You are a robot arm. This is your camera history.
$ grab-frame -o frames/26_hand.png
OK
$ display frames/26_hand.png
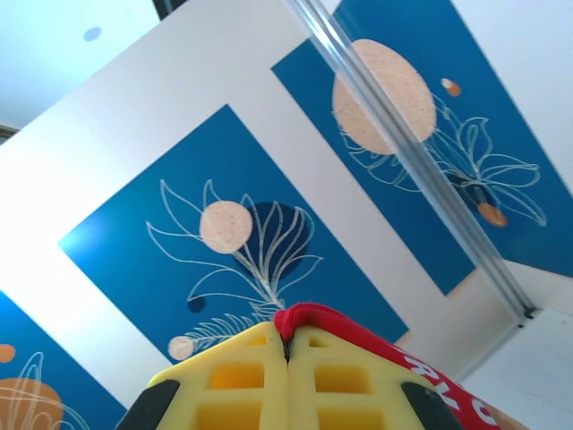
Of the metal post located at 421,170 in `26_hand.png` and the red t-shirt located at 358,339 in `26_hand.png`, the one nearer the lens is the red t-shirt.
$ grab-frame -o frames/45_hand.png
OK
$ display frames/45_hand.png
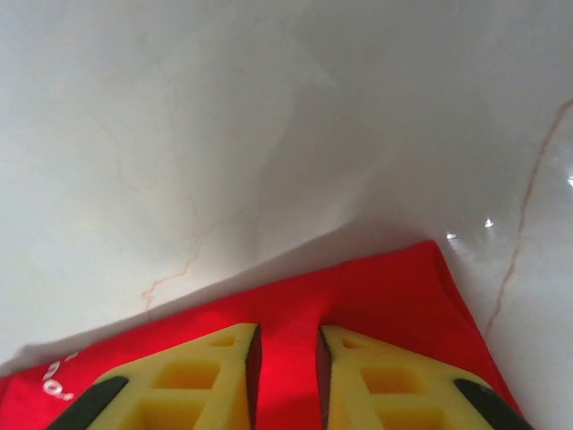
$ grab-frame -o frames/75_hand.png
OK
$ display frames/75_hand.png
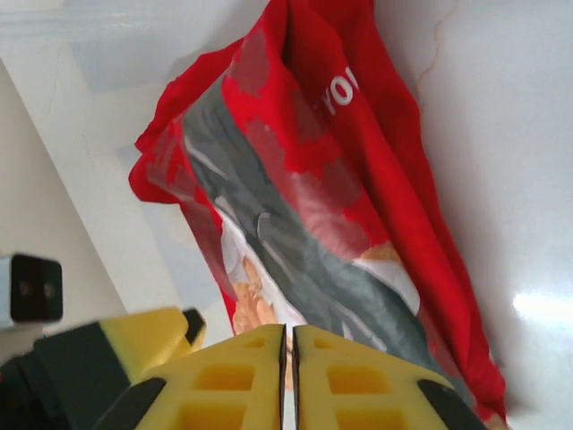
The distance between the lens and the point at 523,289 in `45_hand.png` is 0.081 m.
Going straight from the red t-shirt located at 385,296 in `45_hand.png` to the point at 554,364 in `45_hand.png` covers 0.050 m.
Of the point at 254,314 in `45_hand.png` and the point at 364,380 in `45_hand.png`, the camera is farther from the point at 254,314 in `45_hand.png`.
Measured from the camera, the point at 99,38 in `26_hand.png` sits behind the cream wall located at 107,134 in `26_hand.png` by 0.126 m.
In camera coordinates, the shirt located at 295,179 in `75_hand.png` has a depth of 0.112 m.
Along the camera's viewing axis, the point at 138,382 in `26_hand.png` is 0.691 m out.
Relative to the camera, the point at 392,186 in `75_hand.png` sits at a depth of 0.120 m.
